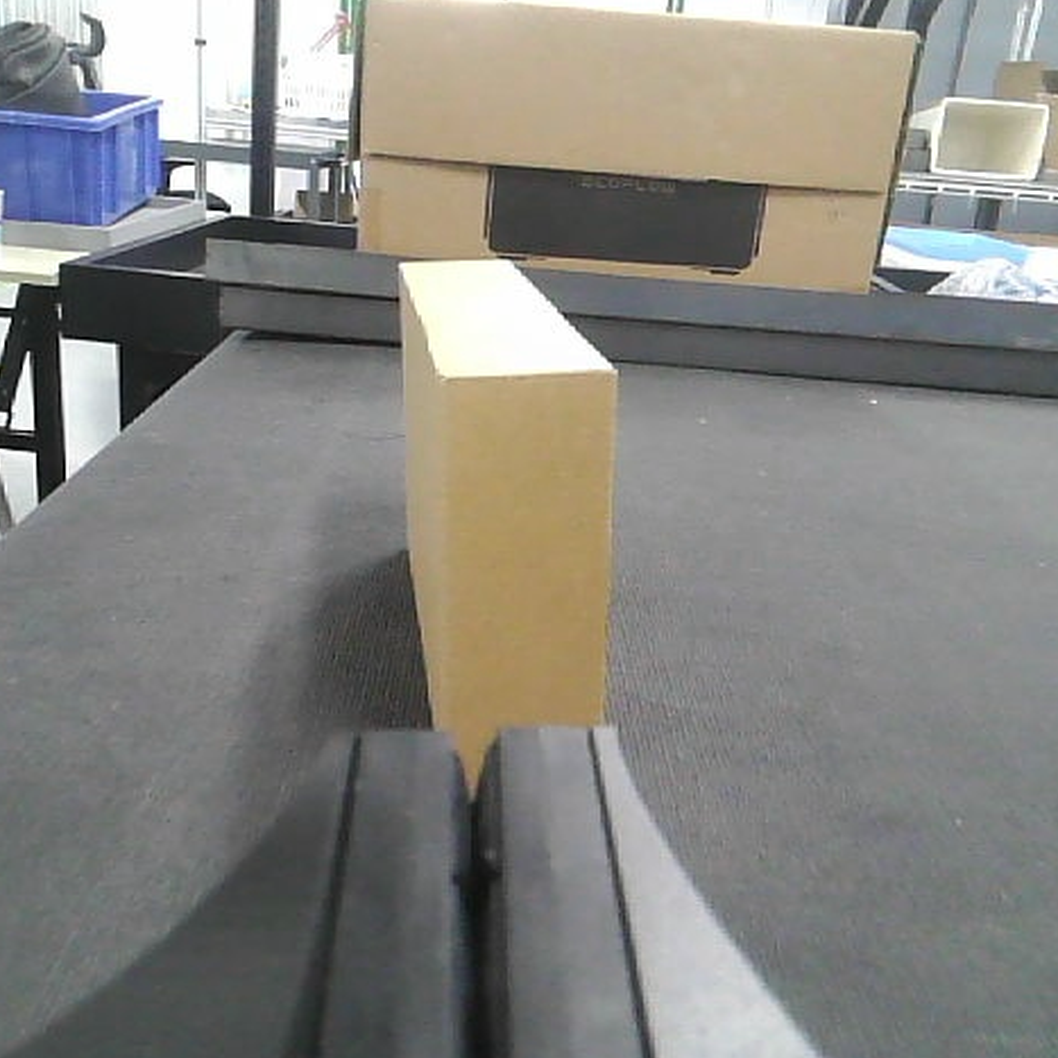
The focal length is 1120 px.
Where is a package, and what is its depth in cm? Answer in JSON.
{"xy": [556, 137], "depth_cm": 96.5}
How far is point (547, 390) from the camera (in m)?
0.33
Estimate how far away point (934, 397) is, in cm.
97.2
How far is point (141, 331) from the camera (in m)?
1.39
